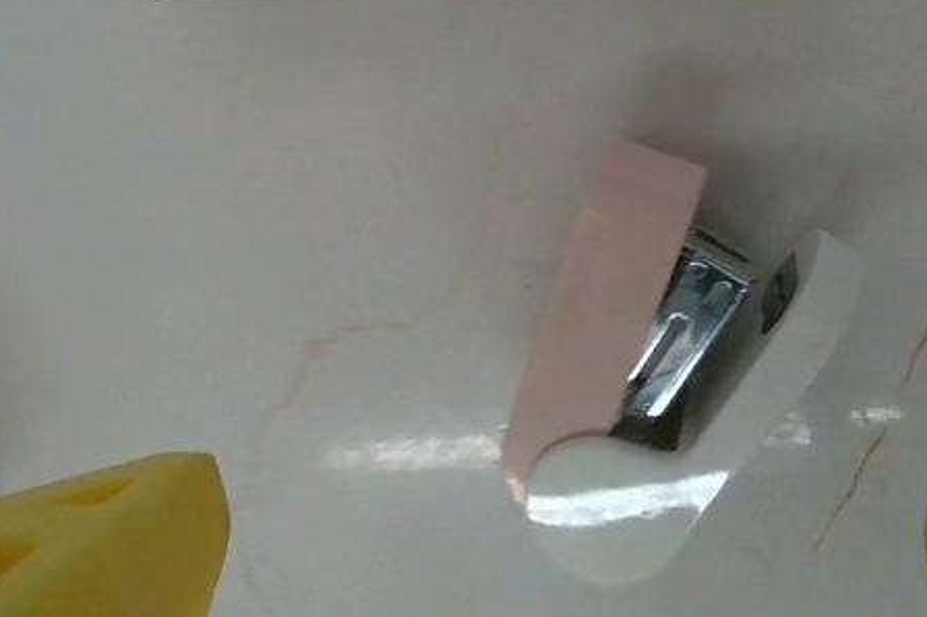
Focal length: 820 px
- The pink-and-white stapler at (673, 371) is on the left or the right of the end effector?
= right
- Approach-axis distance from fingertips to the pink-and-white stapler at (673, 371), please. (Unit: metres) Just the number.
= 0.032
